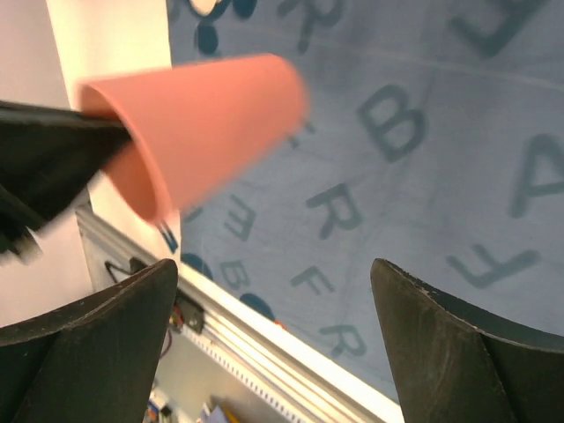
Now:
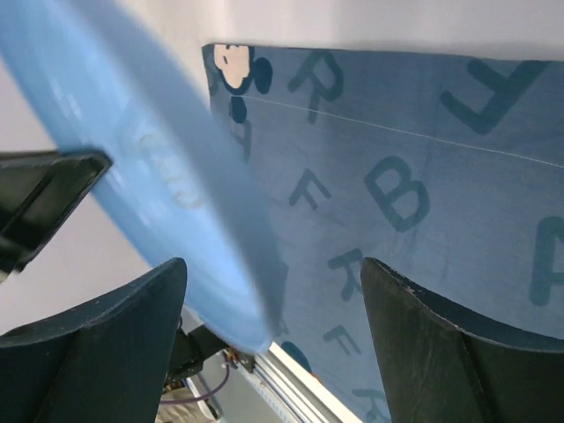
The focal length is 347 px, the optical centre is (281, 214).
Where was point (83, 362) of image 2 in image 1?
on the gripper
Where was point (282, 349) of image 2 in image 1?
[240, 302]
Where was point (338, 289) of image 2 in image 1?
[315, 229]
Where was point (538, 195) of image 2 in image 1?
[532, 115]
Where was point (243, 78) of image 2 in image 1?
[216, 3]
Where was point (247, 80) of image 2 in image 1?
[221, 4]
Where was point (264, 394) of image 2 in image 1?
[214, 353]
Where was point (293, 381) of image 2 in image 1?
[250, 333]
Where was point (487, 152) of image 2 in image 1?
[490, 77]
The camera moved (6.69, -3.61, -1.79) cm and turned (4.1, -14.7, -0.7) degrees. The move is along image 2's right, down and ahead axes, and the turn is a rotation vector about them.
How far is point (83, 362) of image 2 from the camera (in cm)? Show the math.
Match in image 1: it moves with the camera, so can't triangulate
Depth: about 7.0 cm
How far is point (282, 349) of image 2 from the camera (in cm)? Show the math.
Match in image 1: (240, 302)
Lens distortion: small
With the camera's turn undone = (240, 302) rotated by (-4.1, 14.7, 0.7) degrees = (328, 329)
Parallax in x = 328 - 282 = 46 px
Pixels from centre = 328 - 281 = 47 px
Depth = (focal length * move right - pixels from centre * move ahead) / parallax = (347 * 6.69 - 47 * (-1.79)) / 46 = (2321.43 - (-84.13)) / 46 = 2405.56 / 46 = 52.3 cm
